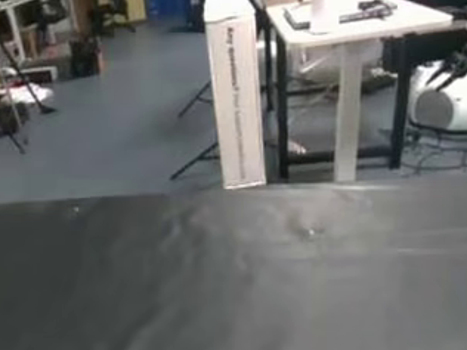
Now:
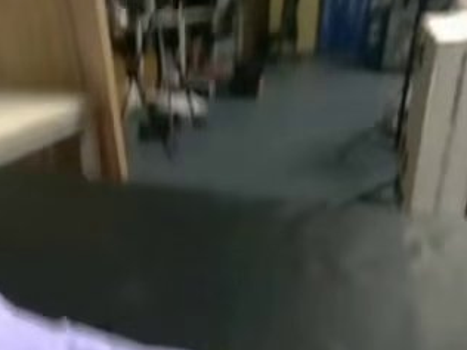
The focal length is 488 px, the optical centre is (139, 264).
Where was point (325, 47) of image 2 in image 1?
[155, 13]
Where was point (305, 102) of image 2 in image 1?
[143, 72]
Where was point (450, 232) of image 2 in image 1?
[194, 206]
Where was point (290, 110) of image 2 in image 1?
[130, 82]
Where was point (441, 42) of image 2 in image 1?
[209, 20]
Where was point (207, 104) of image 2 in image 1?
[51, 87]
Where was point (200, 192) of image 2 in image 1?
out of view
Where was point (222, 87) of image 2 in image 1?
[63, 69]
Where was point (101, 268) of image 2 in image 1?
out of view
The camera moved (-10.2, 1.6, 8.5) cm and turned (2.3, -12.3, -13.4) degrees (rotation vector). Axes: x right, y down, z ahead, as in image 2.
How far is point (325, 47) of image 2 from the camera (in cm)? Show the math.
Same point in image 1: (155, 13)
Lens distortion: small
With the camera's turn undone = (155, 13) rotated by (-2.3, 12.3, 13.4) degrees = (318, 50)
Disparity in x = 318 - 325 = -7 px, too small to triangulate
Estimated depth ≈ 686.7 cm
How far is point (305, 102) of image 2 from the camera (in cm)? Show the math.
Same point in image 1: (143, 72)
Lens distortion: small
With the camera's turn undone = (143, 72) rotated by (-2.3, 12.3, 13.4) degrees = (291, 107)
Disparity in x = 291 - 305 = -14 px
Pixels from centre = 291 - 139 = 152 px
Depth = (focal length * move right - pixels from centre * move ahead) / disparity = (488 * (-10.2) - 152 * 8.5) / (-14) = (-4977.6 - 1292) / (-14) = -6269.6 / (-14) = 447.8 cm
